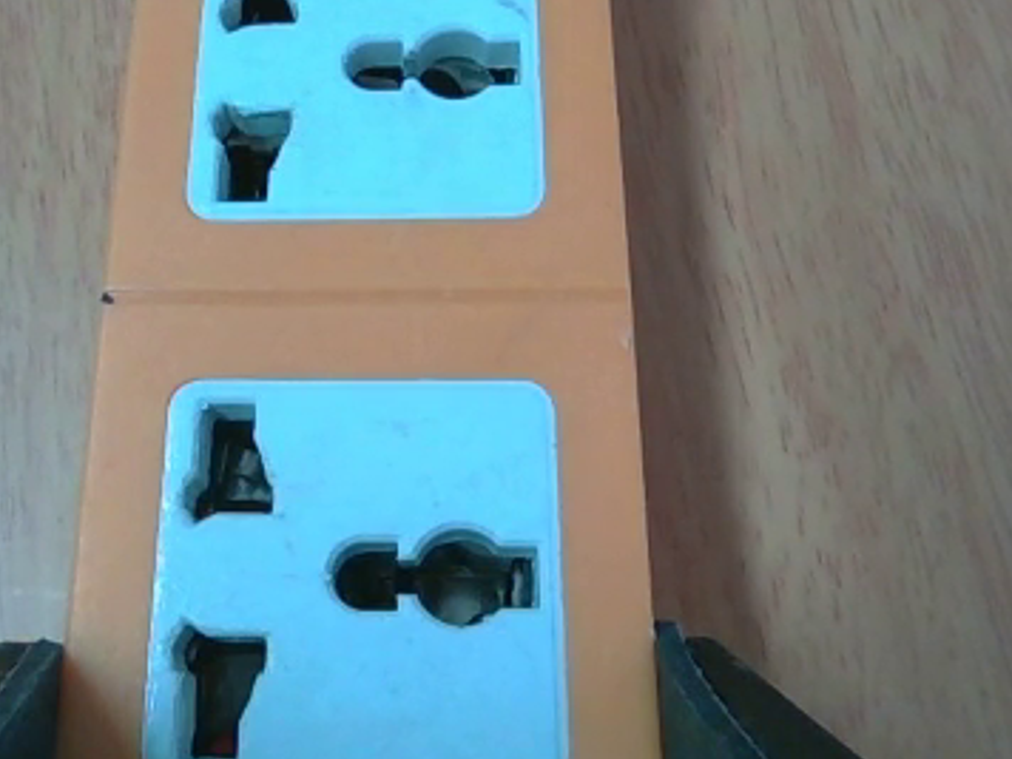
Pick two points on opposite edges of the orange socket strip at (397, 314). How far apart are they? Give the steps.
Physical size ≈ 4.6 cm
Edges: (103, 314), (629, 314)
Size in the image = 629 − 103 = 526 px
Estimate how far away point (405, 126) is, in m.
0.10
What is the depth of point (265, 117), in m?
0.11
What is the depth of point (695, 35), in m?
0.14
